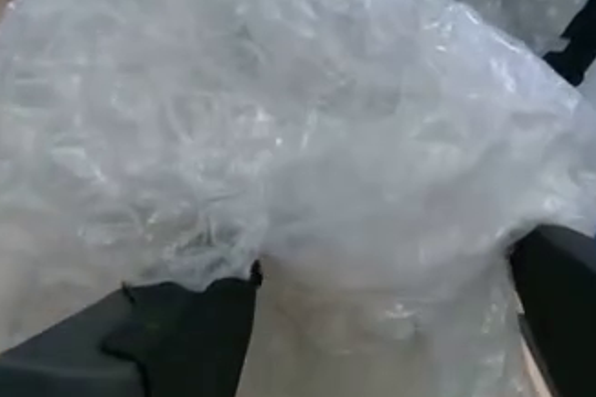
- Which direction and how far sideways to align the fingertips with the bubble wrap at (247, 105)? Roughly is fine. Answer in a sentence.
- The off-center distance of the bubble wrap at (247, 105) from the gripper centerline is 1 inch to the left.
